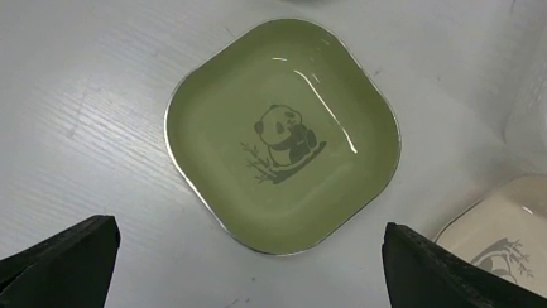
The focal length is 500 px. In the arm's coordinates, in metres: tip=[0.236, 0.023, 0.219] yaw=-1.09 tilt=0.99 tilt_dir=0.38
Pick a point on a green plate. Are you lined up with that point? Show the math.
Green plate: at (286, 136)
Where the gripper would land if lowered straight down: (211, 227)
Error right in the picture ≈ 0.053 m
Error up in the picture ≈ 0.066 m
Picture right, in the arm's axes = (cos(yaw), sin(yaw)) = (cos(-1.09), sin(-1.09)) = (0.462, -0.887)
Picture up, in the arm's axes = (-sin(yaw), cos(yaw)) = (0.887, 0.462)
Move = error right × picture right + error up × picture up = 0.053 × (0.462, -0.887) + 0.066 × (0.887, 0.462) = (0.083, -0.017) m
Goal = tip + move = (0.236, 0.023) + (0.083, -0.017) = (0.319, 0.006) m
Distance to move = √(0.083² + (-0.017)²) = 0.085 m
Lined up (within 0.02 m)? 0.085 ≥ 0.02, so no
